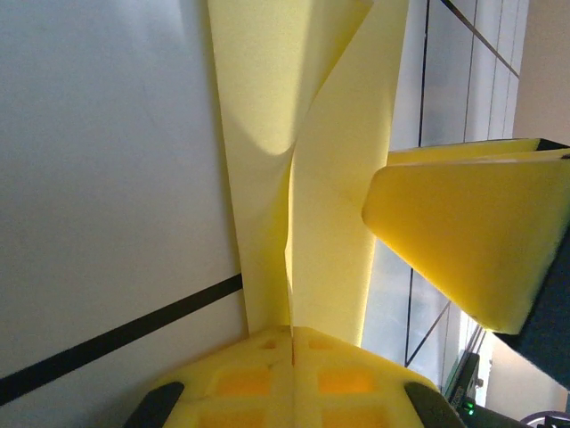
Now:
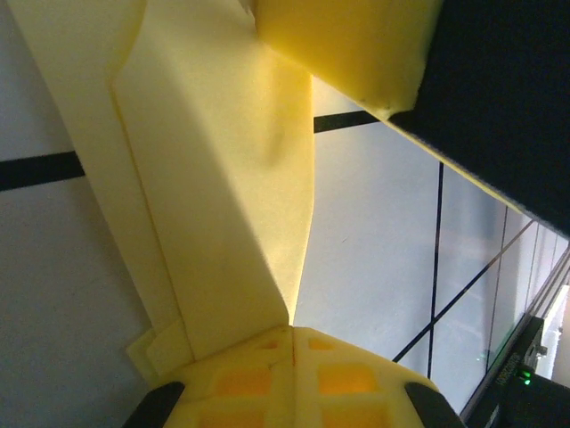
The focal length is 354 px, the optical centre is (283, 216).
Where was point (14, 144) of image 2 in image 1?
[209, 280]
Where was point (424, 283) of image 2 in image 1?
[401, 335]
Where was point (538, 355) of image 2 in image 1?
[476, 387]
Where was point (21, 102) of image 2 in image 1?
[215, 254]
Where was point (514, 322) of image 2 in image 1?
[458, 358]
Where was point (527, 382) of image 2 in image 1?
[471, 412]
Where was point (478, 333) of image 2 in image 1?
[434, 371]
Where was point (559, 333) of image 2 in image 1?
[490, 365]
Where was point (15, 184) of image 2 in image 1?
[207, 305]
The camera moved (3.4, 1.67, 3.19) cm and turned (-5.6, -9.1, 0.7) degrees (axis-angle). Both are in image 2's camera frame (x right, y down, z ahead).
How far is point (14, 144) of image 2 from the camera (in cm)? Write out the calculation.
In image 1: (209, 280)
Lens distortion: small
Without the rotation = (209, 280) rotated by (5.6, 9.1, -0.7) degrees = (267, 244)
Shift in x = 267 - 14 = 253 px
Pixels from centre = 267 - 283 = -16 px
Depth = (focal length * move right - pixels from centre * move ahead) / shift = (354 * 3.4 - (-16) * 3.19) / 253 = (1203.6 - (-51.04)) / 253 = 1254.64 / 253 = 5.0 cm
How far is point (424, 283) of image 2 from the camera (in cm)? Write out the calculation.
In image 1: (401, 335)
Lens distortion: small
Without the rotation = (401, 335) rotated by (5.6, 9.1, -0.7) degrees = (464, 302)
Shift in x = 464 - 424 = 40 px
Pixels from centre = 464 - 283 = 181 px
Depth = (focal length * move right - pixels from centre * move ahead) / shift = (354 * 3.4 - 181 * 3.19) / 40 = (1203.6 - 577.39) / 40 = 626.21 / 40 = 15.7 cm
